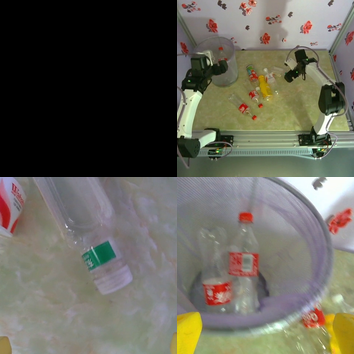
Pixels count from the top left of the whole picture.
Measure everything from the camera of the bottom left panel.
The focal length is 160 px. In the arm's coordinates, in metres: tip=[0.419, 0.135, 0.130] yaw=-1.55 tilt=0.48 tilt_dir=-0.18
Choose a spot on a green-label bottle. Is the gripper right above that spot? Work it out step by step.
Green-label bottle: pixel (87, 229)
Spot straight below the gripper: (80, 310)
Offset right in the image ≈ 0.006 m
Offset up in the image ≈ 0.087 m
Image right, in the arm's axes = (cos(yaw), sin(yaw)) = (cos(-1.55), sin(-1.55)) = (0.021, -1.000)
Image up, in the arm's axes = (-sin(yaw), cos(yaw)) = (1.000, 0.021)
Move = offset right × image right + offset up × image up = 0.006 × (0.021, -1.000) + 0.087 × (1.000, 0.021) = (0.087, -0.004) m
Target = tip + move = (0.419, 0.135) + (0.087, -0.004) = (0.506, 0.131) m
Length of the move = √(0.087² + (-0.004)²) = 0.087 m
Lined up (within 0.02 m)? 0.087 ≥ 0.02, so no
